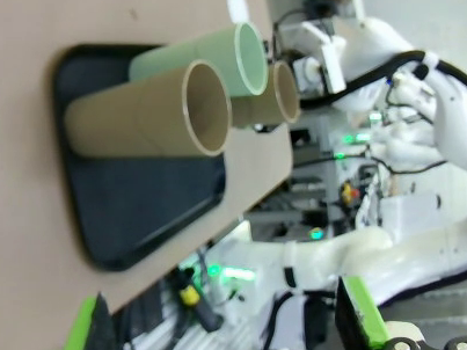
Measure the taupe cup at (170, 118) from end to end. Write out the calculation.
True size ≈ 16.8 cm
Edges: (73, 149), (228, 101)
Size in pixels = √((228 - 73)² + (149 - 101)²) = 162 px
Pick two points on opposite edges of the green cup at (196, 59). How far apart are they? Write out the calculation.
True size ≈ 16.9 cm
Edges: (132, 59), (265, 59)
Size in pixels = 265 - 132 = 133 px
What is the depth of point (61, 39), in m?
0.442
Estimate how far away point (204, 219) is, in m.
0.665
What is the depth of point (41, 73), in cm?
41.4
